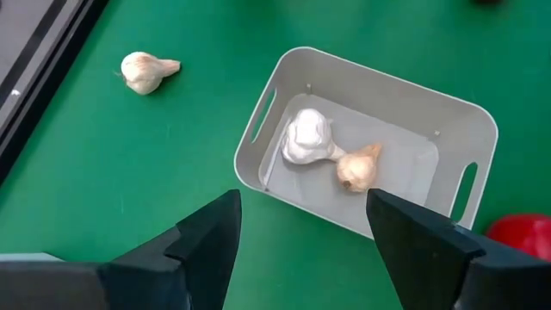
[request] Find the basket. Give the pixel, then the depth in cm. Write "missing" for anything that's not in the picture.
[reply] (469, 121), 25 centimeters
